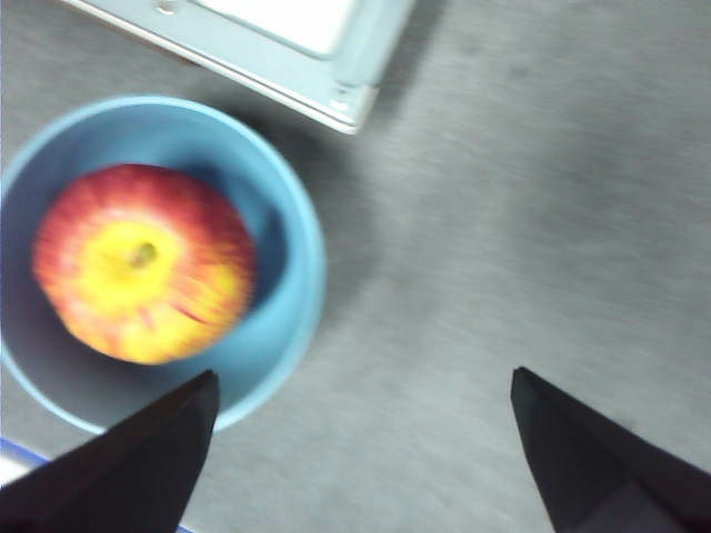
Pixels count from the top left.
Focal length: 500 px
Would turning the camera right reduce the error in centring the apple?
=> no
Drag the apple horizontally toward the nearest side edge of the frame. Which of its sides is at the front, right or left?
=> left
